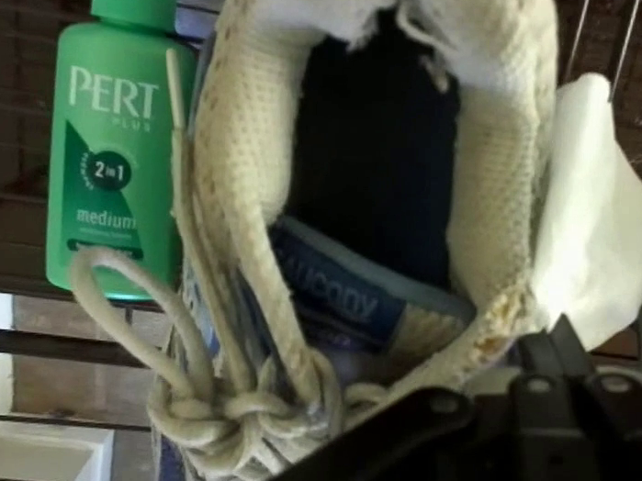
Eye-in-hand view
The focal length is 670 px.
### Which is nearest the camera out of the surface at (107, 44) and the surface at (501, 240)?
the surface at (501, 240)

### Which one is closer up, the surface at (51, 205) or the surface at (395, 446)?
the surface at (395, 446)

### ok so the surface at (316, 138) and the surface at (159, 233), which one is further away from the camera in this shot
the surface at (159, 233)

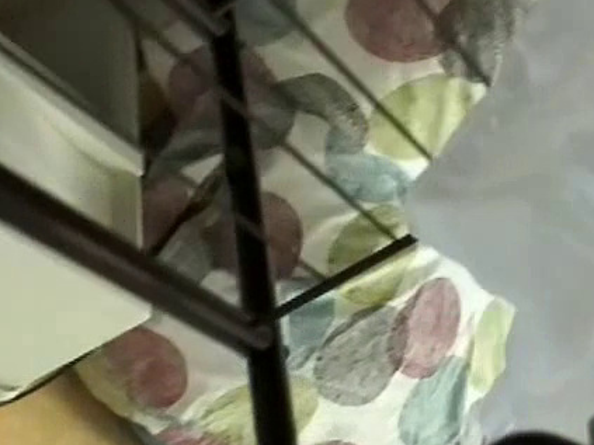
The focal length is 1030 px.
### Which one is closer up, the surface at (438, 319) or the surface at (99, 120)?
the surface at (99, 120)

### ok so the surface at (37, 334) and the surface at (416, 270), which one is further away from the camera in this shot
the surface at (416, 270)

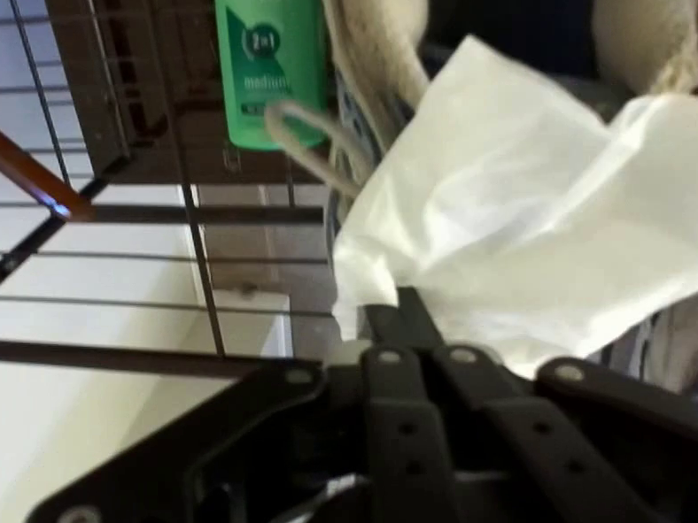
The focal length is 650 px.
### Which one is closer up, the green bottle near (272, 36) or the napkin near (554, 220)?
the napkin

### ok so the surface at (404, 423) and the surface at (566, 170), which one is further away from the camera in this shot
the surface at (566, 170)

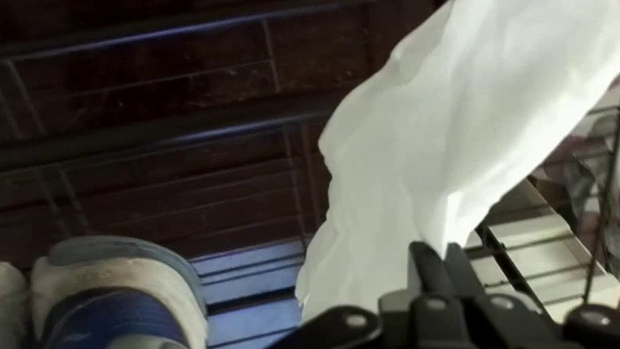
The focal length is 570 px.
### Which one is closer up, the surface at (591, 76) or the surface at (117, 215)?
the surface at (591, 76)

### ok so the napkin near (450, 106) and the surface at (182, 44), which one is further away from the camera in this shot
the surface at (182, 44)

